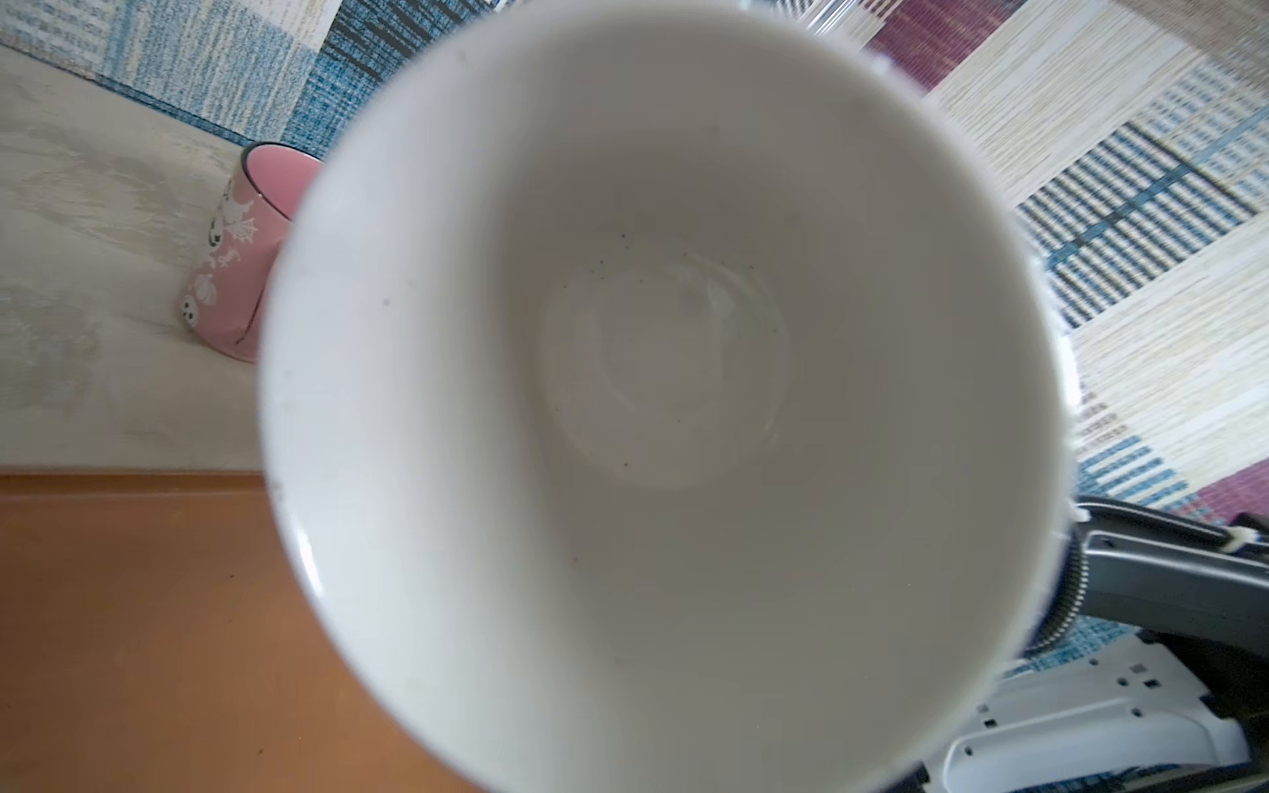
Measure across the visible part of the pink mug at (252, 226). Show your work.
Actual size: about 13.2 cm
Opposite edges: (212, 346), (280, 144)
Size in the image = sqrt((280 - 212)^2 + (346 - 144)^2) = 213 px
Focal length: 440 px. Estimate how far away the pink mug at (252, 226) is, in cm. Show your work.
Depth = focal length * actual size / size in the image = 440 * 13.2 / 213 = 27.3 cm
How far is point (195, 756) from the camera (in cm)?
19.0
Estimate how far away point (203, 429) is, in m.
0.269
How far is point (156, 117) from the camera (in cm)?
38.6
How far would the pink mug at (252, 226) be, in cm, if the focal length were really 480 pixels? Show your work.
Depth = focal length * actual size / size in the image = 480 * 13.2 / 213 = 29.7 cm
